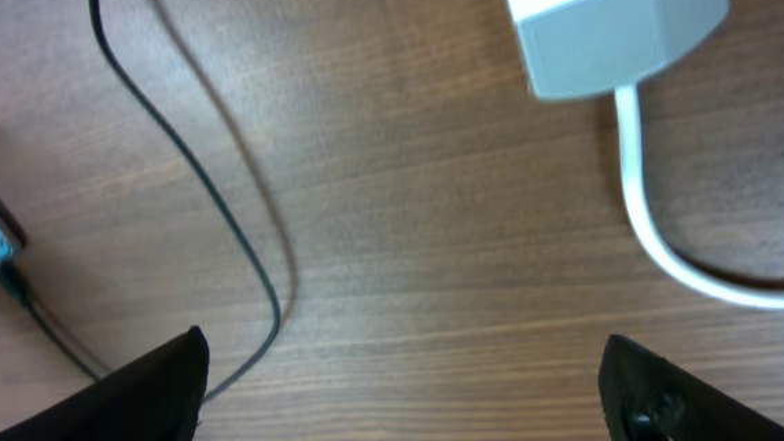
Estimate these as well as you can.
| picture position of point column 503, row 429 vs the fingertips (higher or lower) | lower |
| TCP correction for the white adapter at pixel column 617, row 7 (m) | 0.069 right / 0.066 up |
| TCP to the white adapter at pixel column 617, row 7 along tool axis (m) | 0.084 |
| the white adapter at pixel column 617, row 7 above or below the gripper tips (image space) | above |
